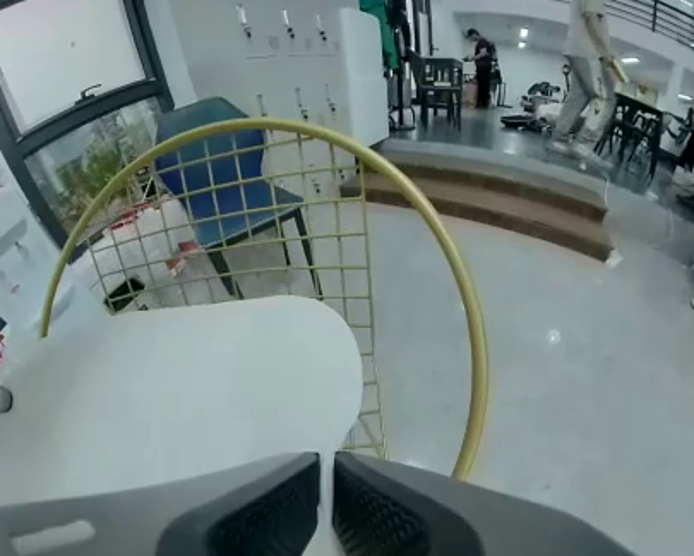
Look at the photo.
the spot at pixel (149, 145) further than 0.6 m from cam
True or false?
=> true
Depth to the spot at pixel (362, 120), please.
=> 1.86 m
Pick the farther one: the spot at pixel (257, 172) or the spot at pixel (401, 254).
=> the spot at pixel (401, 254)
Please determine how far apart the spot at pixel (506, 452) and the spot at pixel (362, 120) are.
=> 2.12 m
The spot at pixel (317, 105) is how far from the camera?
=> 1.47 m
